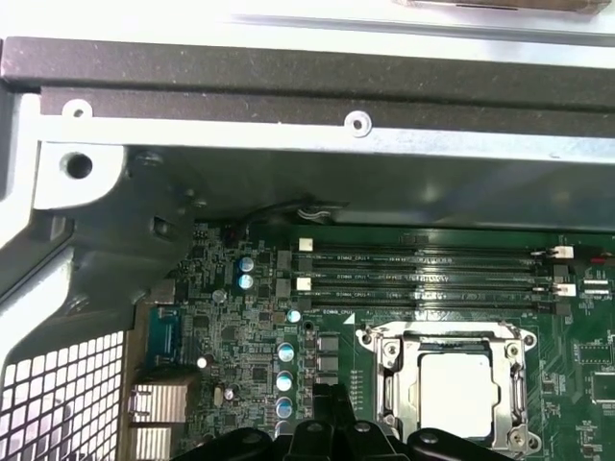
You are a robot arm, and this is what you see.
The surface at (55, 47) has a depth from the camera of 6.6 cm.
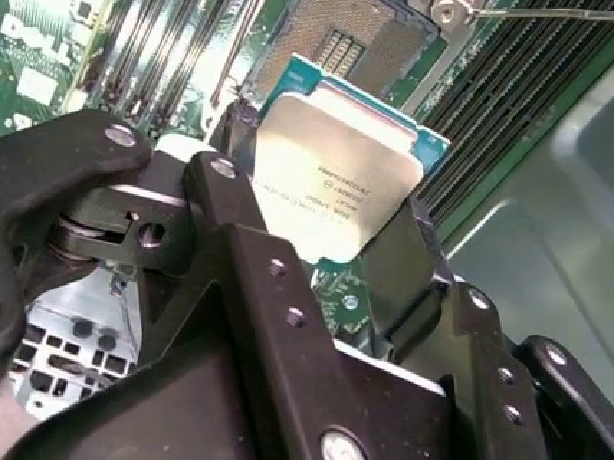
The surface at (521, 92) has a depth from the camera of 22.0 cm.
